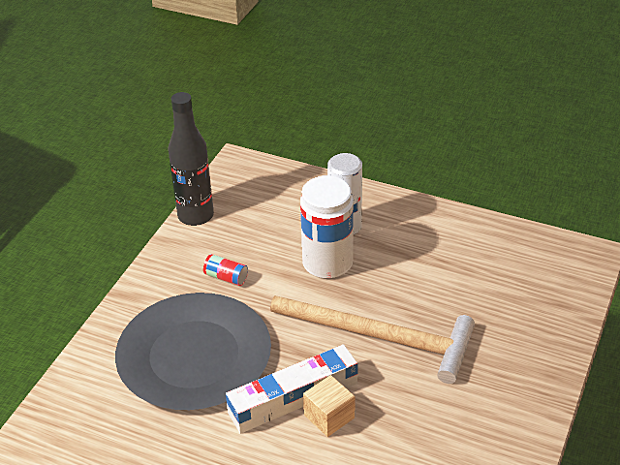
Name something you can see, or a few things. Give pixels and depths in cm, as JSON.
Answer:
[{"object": "plate", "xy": [192, 351], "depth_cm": 156.0}, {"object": "block", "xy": [328, 405], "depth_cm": 142.6}]

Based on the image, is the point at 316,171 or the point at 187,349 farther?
the point at 316,171

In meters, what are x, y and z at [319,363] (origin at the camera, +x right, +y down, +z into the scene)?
(0.013, 0.179, 1.485)

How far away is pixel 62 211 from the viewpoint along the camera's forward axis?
111.36 inches

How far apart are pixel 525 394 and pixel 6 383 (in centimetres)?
133.4

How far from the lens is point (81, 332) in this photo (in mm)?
1597

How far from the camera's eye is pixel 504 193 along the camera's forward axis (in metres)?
2.841

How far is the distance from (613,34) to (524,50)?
0.300 meters

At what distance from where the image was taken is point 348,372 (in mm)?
1487

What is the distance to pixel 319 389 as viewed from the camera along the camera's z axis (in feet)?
4.741

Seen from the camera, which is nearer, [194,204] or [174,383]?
[174,383]

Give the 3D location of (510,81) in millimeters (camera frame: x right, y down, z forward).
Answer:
(591, -445, 3213)

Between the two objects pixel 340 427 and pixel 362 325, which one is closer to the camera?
pixel 340 427

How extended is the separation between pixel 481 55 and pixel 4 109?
1435 millimetres

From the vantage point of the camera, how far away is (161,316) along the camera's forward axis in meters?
1.603

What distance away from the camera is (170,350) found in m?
1.563

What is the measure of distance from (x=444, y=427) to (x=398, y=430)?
0.201 ft

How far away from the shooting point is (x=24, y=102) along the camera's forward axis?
319.6 centimetres
